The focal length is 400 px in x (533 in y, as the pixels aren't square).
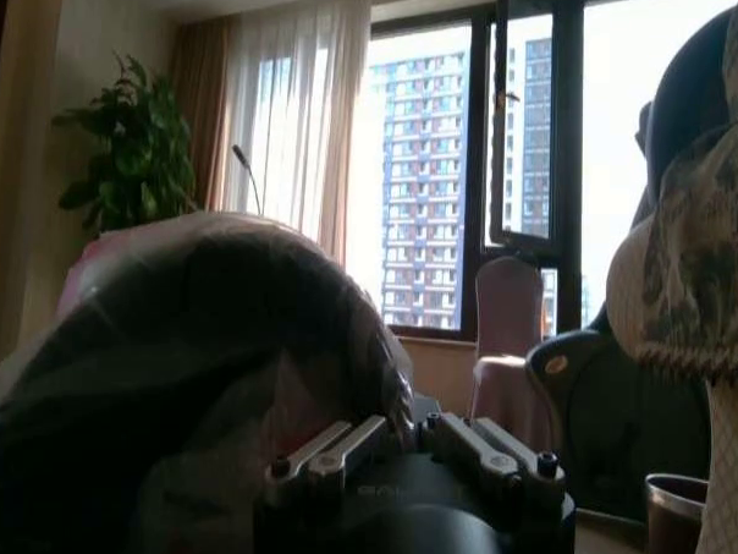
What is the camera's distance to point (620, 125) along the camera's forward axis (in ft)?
8.113

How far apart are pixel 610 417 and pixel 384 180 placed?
1892mm

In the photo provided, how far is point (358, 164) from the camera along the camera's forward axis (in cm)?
278.3

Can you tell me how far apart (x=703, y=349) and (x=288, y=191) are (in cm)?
279.3

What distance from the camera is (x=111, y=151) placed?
2.420 m

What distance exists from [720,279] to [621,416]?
4.521ft

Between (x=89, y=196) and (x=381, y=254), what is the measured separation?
1.823 m

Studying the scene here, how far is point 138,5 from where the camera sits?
2.970m

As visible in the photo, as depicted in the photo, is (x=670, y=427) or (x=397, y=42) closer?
(x=670, y=427)

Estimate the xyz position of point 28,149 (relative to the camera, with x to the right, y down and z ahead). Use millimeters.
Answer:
(-2055, -576, 2437)

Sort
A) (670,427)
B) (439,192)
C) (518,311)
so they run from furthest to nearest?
(439,192) > (518,311) > (670,427)

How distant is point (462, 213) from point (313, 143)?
114.1 cm

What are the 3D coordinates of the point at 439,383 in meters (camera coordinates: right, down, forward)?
(0.444, 0.504, 2.496)

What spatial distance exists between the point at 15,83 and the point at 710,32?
134.34 inches

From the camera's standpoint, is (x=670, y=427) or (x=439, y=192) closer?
(x=670, y=427)

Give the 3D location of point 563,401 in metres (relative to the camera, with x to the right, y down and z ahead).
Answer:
(0.763, 0.366, 1.527)

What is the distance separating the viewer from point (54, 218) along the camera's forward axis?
2.485 meters

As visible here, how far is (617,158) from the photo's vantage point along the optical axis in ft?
8.031

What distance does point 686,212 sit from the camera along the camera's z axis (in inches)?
14.82

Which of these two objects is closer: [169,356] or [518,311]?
[169,356]

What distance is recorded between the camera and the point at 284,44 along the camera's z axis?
123.09 inches

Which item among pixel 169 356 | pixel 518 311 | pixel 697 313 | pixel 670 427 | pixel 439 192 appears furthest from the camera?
pixel 439 192

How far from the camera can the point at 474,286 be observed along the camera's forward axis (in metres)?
2.661
